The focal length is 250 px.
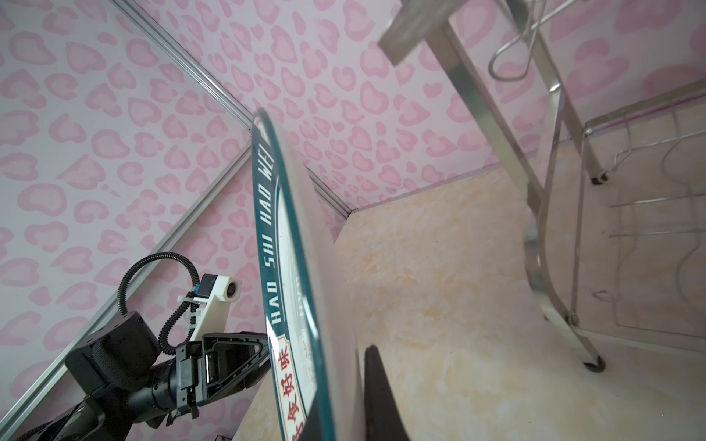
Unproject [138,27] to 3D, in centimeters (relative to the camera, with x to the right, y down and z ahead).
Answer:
(-57.1, -49.3, 66.4)

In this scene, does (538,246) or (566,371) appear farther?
(566,371)

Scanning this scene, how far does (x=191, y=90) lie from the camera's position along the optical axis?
0.726 metres

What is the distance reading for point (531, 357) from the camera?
0.905 feet

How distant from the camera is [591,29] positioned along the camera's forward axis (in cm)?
32.3

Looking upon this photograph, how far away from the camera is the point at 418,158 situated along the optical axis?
616 mm

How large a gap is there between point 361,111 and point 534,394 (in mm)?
558

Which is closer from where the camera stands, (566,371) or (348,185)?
(566,371)

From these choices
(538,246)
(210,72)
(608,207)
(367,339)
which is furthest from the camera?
(210,72)

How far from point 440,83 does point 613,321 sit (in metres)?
0.412

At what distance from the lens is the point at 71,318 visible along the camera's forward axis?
54.5 centimetres

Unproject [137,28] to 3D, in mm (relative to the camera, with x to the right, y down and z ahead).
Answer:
(-577, -493, 668)

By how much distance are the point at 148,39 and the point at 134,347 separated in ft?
2.573

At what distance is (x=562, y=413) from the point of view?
234 mm

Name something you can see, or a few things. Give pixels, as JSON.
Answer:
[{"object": "teal plate", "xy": [291, 267]}]

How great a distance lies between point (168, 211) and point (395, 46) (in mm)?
762

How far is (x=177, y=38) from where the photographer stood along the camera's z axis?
0.684 m

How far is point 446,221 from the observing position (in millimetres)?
508
